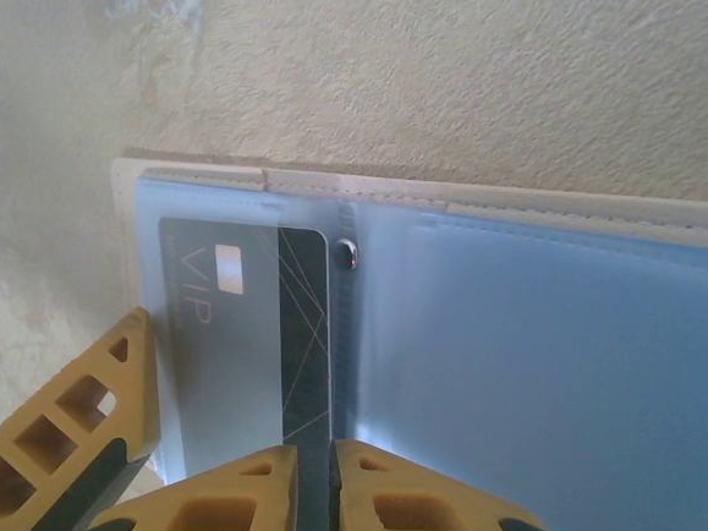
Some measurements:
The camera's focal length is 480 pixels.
Query: Could you estimate how far the card holder at (x=512, y=367) is from the camera (inches)? A rough figure will do. Reply in plain English.
Result: From where the picture was taken, the card holder at (x=512, y=367) is about 3 inches away.
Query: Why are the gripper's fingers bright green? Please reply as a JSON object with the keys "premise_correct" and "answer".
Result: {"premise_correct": false, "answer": "The gripper's fingers are orange-yellow, not bright green."}
Query: For the tool to point directly at the card holder at (x=512, y=367), does it move up or down in the camera picture? Reply in plain English.
Result: In the wrist camera frame, the gripper points at the card holder at (x=512, y=367) by going up.
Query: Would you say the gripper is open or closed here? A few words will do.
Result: Closed, or very nearly
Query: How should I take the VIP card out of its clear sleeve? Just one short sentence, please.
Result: Slide it out gently by its edge so neither the card nor the thin plastic gets bent or torn.
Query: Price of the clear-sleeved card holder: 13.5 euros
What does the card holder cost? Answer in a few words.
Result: 13.5 euros
